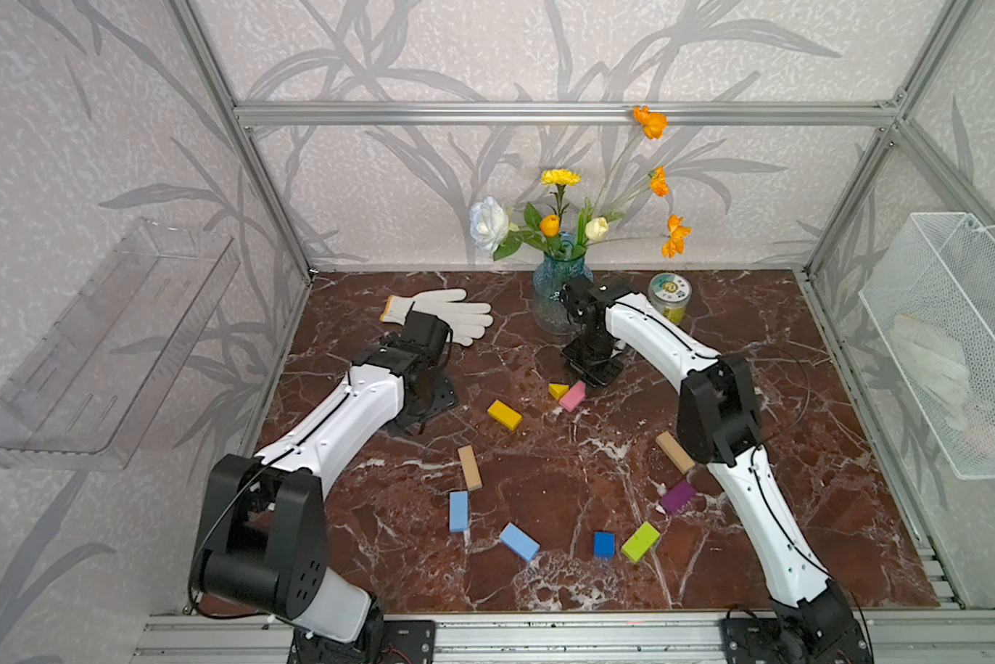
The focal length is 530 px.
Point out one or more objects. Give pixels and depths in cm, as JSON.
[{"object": "yellow rectangular block", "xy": [506, 416], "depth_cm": 98.7}, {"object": "pink rectangular block", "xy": [575, 396], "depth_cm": 100.9}, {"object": "small green tin can", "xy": [669, 292], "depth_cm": 107.5}, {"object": "aluminium front rail", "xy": [474, 649], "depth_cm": 76.3}, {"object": "blue glass vase", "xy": [551, 273], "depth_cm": 103.2}, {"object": "lime green block", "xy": [645, 537], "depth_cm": 84.8}]
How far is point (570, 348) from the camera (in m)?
0.963
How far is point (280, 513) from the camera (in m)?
0.438
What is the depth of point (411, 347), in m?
0.710
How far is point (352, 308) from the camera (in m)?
1.165
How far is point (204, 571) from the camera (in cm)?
45.0
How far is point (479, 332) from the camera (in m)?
1.106
